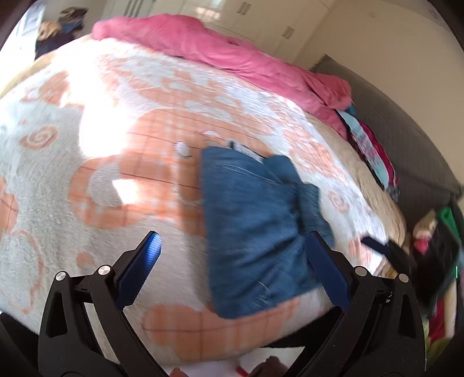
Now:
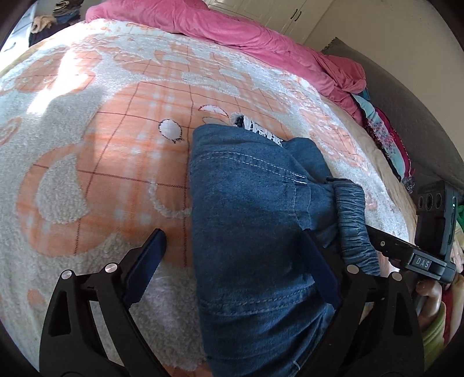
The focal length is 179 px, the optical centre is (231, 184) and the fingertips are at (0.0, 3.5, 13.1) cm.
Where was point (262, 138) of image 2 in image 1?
[247, 157]
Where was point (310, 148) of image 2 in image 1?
[285, 163]
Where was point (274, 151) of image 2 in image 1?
[256, 166]
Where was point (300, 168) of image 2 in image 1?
[272, 177]
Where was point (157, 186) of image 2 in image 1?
[178, 186]
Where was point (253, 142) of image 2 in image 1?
[242, 159]
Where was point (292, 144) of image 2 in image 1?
[271, 160]
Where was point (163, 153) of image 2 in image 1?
[180, 165]
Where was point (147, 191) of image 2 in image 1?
[172, 188]
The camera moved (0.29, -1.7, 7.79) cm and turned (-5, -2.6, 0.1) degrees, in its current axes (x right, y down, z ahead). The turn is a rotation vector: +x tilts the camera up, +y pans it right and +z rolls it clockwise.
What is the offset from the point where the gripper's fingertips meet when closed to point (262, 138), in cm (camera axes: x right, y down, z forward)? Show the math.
Match in image 1: (247, 157)
Lens distortion: small
Corrected for the turn = (247, 157) rotated by (5, 2.6, -0.1) degrees = (256, 141)
Parallax in x = 256 - 262 = -6 px, too small to triangulate
Depth by eye: about 14.6 cm
Right of the camera: about 2.5 cm
Down from the camera: about -3.9 cm
Offset = (right, down, depth) - fingertips = (2.5, -3.9, 14.6) - (0.0, 3.5, 13.1) = (2.5, -7.4, 1.5) cm
Between the fingers? no
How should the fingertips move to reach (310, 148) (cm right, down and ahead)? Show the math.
Match in image 1: (285, 163)
Lens distortion: too large to triangulate
Depth by eye: about 21.2 cm
Right of the camera: about 10.1 cm
Down from the camera: about -4.6 cm
Offset = (right, down, depth) - fingertips = (10.1, -4.6, 21.2) - (0.0, 3.5, 13.1) = (10.1, -8.1, 8.1) cm
Between the fingers? no
